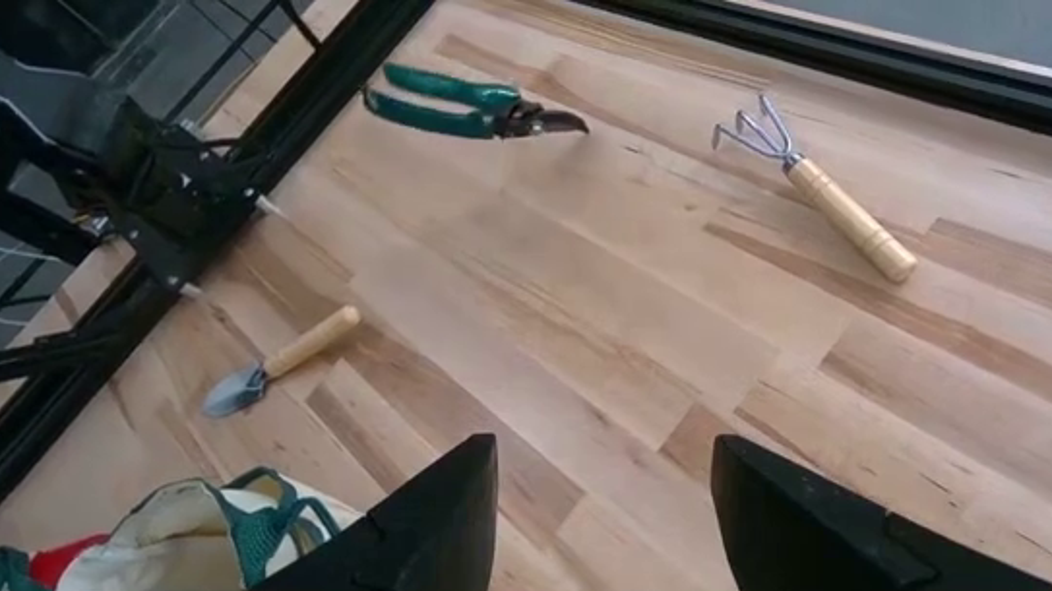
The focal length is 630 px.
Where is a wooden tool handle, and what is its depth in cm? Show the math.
Position in the image: (847, 216)
Endpoints: (793, 165), (909, 275)
Span in pixels = √((909 - 793)² + (275 - 165)²) = 160 px
Real span ≈ 9.3 cm
Distance from the camera = focal length · real span / span in pixels = 630 · 9.3 / 160 = 36.6 cm
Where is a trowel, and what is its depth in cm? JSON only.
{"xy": [241, 388], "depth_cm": 50.7}
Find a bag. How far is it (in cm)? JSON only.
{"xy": [206, 539], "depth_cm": 34.5}
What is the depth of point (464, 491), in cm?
8.1
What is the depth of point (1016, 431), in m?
0.301
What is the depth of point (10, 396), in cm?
64.1
